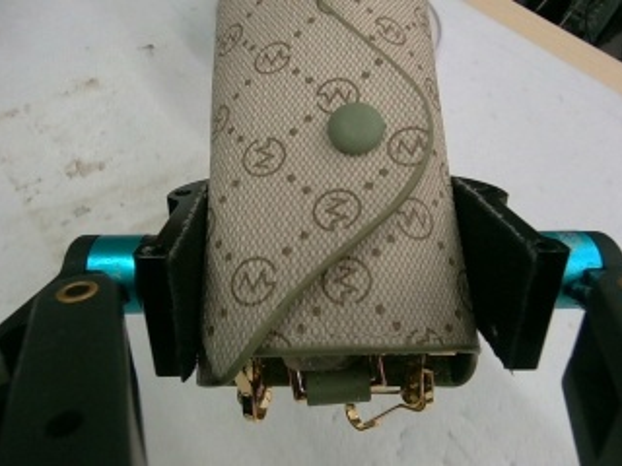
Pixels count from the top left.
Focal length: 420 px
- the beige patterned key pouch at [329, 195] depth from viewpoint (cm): 9.0
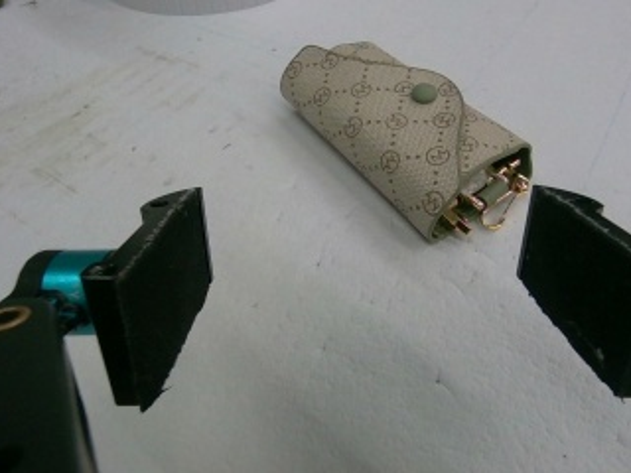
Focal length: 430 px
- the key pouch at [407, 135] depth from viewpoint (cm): 16.2
